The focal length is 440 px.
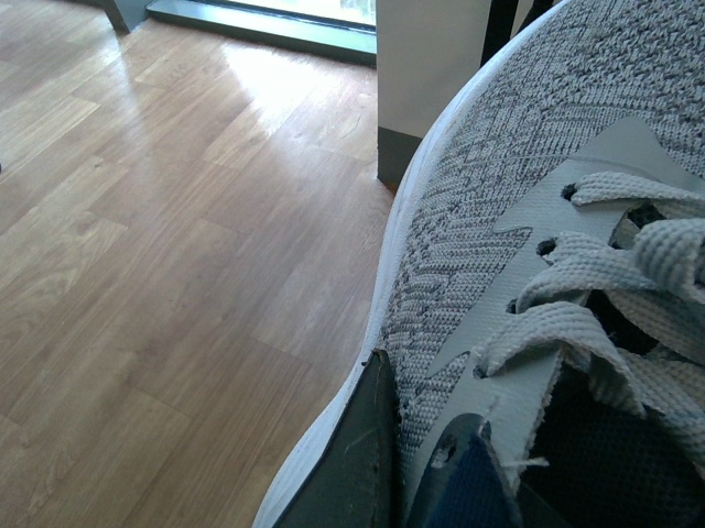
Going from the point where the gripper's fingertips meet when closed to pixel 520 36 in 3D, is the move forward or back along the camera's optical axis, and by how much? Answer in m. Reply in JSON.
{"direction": "forward", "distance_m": 0.033}

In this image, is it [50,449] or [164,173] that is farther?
[164,173]

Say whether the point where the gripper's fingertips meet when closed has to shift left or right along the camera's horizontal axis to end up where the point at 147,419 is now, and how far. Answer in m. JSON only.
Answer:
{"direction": "left", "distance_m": 0.291}

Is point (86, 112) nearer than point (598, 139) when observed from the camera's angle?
No

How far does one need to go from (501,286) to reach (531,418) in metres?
0.028

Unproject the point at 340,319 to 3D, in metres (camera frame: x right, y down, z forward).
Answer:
(-0.018, 0.075, 0.663)

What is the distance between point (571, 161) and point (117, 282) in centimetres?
79.5

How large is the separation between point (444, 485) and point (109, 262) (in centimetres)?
84.5

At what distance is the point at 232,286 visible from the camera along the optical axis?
721 millimetres

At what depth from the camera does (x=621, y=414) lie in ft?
0.248

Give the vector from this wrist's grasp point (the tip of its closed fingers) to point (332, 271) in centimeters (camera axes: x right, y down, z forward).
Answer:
(-4.3, -1.9, 62.0)

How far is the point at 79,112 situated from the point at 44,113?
99mm

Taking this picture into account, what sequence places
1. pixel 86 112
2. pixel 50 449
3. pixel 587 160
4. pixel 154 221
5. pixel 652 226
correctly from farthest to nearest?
pixel 86 112 → pixel 154 221 → pixel 50 449 → pixel 587 160 → pixel 652 226

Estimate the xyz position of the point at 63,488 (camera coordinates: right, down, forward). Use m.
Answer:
(-0.371, 0.281, 0.558)

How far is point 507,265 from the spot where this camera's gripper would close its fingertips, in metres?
0.034

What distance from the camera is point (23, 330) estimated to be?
2.327 ft

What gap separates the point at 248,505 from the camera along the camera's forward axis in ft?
1.721

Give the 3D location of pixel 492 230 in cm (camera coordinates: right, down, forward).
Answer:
(3.1, -0.9, 9.7)

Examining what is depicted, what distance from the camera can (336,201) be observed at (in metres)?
0.819

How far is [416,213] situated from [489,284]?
3.6 cm

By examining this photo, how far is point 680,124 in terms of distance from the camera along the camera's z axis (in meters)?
0.094

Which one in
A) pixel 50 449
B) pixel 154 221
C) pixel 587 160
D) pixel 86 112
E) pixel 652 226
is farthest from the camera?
pixel 86 112

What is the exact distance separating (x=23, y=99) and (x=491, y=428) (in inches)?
58.20

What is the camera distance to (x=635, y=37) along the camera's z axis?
0.112 metres

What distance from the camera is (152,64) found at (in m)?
1.203

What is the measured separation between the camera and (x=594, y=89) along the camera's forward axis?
0.109 meters

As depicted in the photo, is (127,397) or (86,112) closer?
(127,397)
